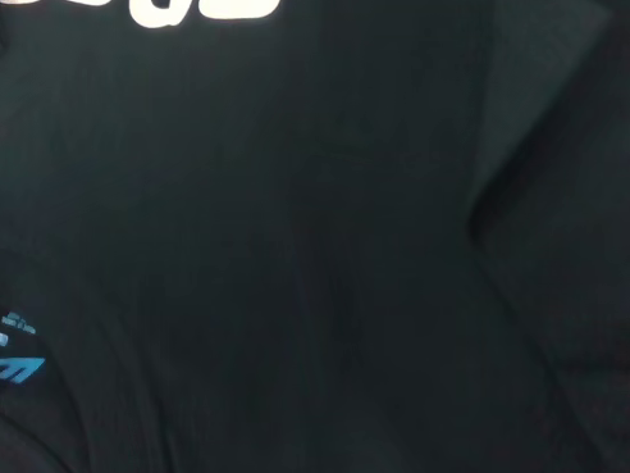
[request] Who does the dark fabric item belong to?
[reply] I can't tell from the photo who owns it.
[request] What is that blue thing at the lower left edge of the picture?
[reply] It looks like a blue printed mark or logo on dark fabric, partly cut off by the edge.
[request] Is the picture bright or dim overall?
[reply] It is dim overall, with most of the view very dark.
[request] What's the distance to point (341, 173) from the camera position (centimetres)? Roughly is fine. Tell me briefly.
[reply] The depth of point (341, 173) is 26 cm.
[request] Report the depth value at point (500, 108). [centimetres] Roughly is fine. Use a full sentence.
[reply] Relative to the camera, point (500, 108) sits at a depth of 23 cm.
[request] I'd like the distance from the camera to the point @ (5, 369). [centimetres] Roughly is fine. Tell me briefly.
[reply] The scene depth at the point @ (5, 369) is 30 cm.
